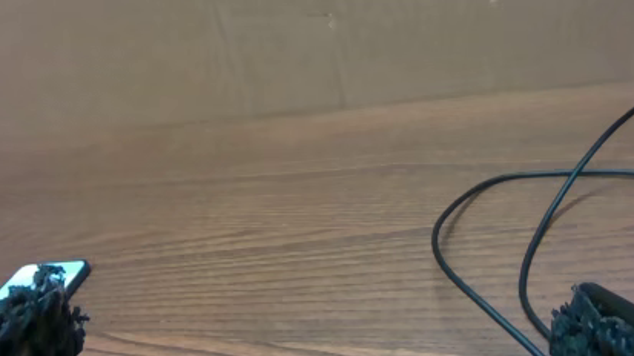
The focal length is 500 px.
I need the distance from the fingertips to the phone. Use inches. 16.6
